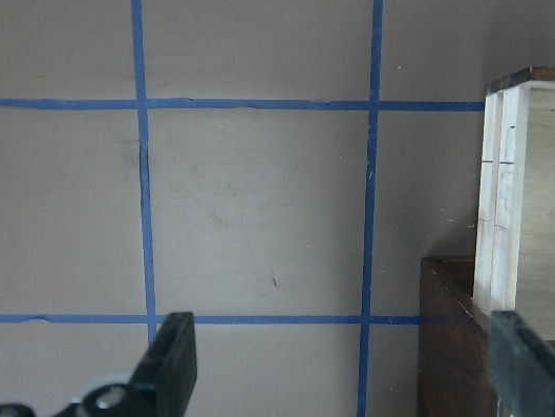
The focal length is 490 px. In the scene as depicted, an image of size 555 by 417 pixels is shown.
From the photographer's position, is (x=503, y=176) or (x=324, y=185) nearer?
(x=503, y=176)

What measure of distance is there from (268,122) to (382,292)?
0.222 m

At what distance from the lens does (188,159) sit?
0.514 metres

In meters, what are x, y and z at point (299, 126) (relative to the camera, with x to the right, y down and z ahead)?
(0.023, -0.084, 0.503)

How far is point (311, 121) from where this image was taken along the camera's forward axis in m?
0.502

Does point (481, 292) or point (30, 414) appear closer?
point (30, 414)

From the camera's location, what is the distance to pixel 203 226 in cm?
52.8

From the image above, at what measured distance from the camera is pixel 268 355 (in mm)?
554

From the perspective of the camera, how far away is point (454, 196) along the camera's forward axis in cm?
51.2

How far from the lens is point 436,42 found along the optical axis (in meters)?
0.482

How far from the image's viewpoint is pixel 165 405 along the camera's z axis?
0.117 m

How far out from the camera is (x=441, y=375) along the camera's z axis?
1.500 ft

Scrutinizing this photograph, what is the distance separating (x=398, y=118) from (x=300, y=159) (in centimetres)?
10.9

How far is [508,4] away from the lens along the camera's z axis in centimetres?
47.2

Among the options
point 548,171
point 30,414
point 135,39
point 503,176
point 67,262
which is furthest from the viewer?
point 67,262

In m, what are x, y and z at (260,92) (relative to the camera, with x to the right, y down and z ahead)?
(-0.017, -0.117, 0.498)

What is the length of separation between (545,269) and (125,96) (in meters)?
0.424

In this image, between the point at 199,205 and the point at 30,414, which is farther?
the point at 199,205

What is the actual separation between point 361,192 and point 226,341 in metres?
0.223

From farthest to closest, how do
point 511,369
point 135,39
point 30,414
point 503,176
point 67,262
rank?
point 67,262, point 135,39, point 503,176, point 511,369, point 30,414

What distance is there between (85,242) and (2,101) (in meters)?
0.164

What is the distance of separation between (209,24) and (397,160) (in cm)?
23.4

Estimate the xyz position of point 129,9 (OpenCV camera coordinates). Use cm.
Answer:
(-14.5, -19.5, 48.6)
